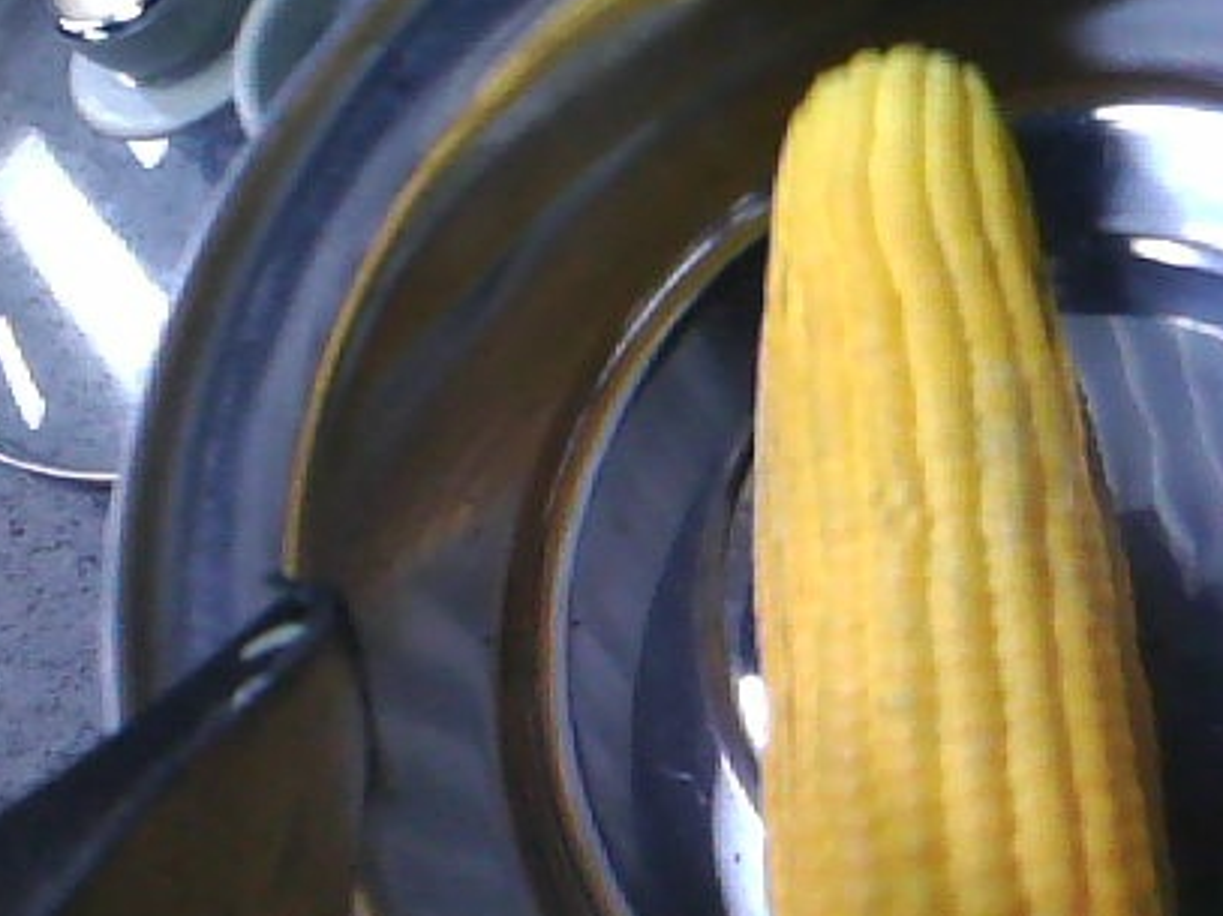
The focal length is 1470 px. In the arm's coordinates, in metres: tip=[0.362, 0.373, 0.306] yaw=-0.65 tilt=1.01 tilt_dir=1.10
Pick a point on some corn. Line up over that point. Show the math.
Corn: at (960, 764)
Where the gripper would land: (1011, 913)
Error right in the image: about -0.004 m
Error up in the image: about 0.018 m
Image right, in the arm's axes = (cos(yaw), sin(yaw)) = (cos(-0.65), sin(-0.65)) = (0.796, -0.605)
Image up, in the arm's axes = (-sin(yaw), cos(yaw)) = (0.605, 0.796)
Move = error right * image right + error up * image up = -0.004 * (0.796, -0.605) + 0.018 * (0.605, 0.796) = (0.008, 0.017) m
New position = tip + move = (0.362, 0.373) + (0.008, 0.017) = (0.370, 0.390) m
Distance to move = sqrt(0.008^2 + 0.017^2) = 0.019 m
Lined up already (within 0.02 m)? 0.019 < 0.02, so yes
